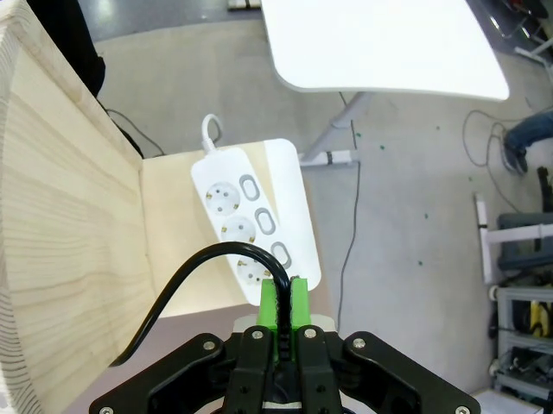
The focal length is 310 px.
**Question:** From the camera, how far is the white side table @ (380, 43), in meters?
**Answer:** 0.530 m

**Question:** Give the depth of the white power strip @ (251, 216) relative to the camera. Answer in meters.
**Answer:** 0.340 m

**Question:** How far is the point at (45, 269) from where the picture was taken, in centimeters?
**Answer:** 12.7 cm

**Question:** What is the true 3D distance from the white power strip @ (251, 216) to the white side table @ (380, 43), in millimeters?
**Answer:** 450 mm

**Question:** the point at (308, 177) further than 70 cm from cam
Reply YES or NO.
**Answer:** YES

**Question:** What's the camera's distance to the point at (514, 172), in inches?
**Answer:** 66.2 in

